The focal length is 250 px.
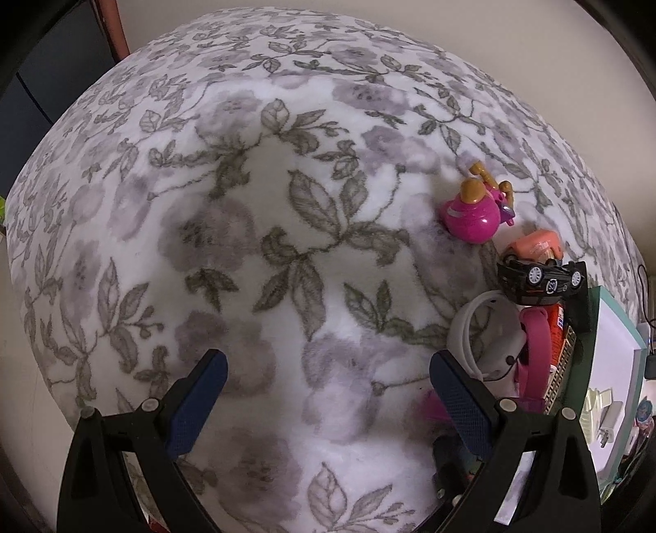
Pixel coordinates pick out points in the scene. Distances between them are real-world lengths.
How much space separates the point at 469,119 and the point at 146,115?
1.134ft

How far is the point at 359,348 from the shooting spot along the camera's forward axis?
13.5 cm

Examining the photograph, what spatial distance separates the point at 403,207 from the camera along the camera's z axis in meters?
0.16

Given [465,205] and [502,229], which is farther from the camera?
[502,229]

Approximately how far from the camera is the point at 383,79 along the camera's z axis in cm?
19.9

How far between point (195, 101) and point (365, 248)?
0.22m

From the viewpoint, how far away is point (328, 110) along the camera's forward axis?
6.99 inches

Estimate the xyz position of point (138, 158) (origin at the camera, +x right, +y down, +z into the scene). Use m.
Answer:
(-0.168, -0.109, 0.157)

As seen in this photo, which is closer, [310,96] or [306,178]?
[306,178]

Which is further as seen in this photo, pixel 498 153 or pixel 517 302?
pixel 498 153

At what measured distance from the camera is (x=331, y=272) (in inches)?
5.67

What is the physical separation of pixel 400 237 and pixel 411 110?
13.8 cm

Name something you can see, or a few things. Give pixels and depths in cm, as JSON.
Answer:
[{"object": "pink doll toy", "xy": [472, 213], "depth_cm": 12.9}, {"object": "car", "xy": [541, 279], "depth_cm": 10.7}]

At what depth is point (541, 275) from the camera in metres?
0.11

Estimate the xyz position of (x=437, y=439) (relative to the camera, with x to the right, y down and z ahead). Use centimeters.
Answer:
(6.7, 9.6, 12.0)

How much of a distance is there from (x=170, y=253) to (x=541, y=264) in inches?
9.16

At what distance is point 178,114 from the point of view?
172 mm

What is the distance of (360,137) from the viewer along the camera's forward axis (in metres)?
0.17
